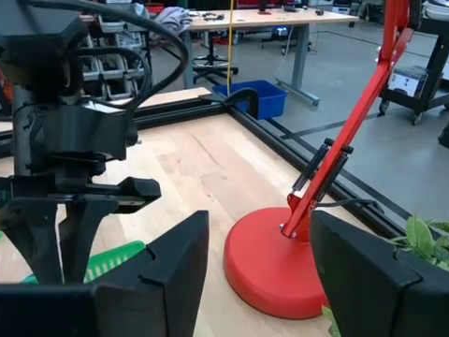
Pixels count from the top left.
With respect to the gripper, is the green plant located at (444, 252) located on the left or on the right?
right

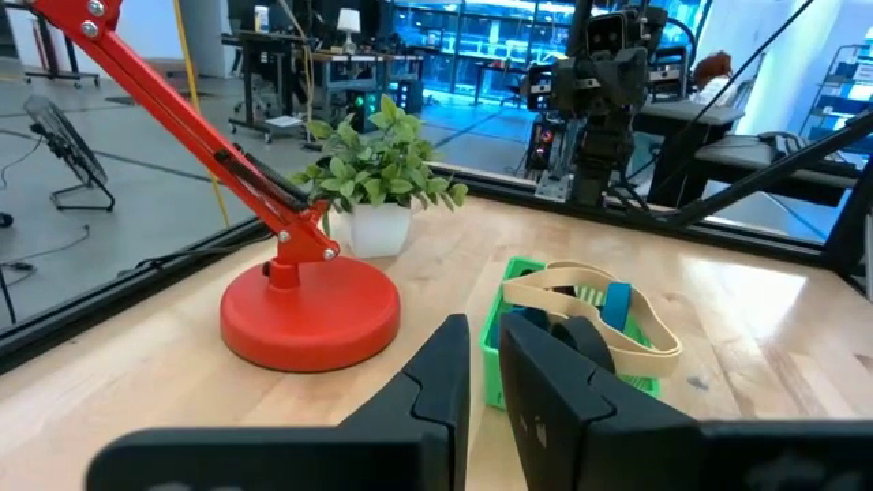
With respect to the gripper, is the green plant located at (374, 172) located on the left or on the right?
left

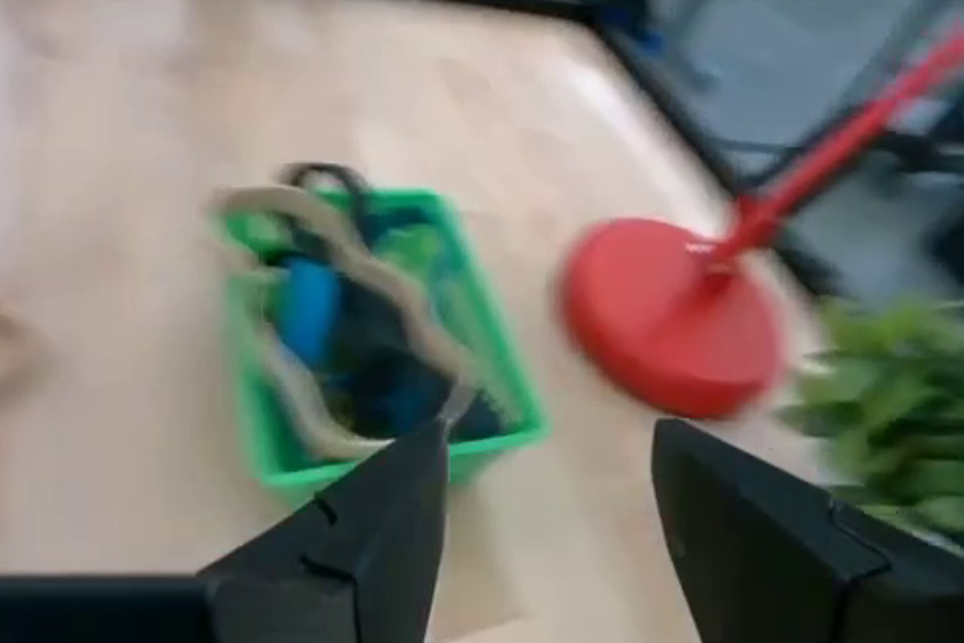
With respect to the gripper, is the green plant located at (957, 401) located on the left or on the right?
right

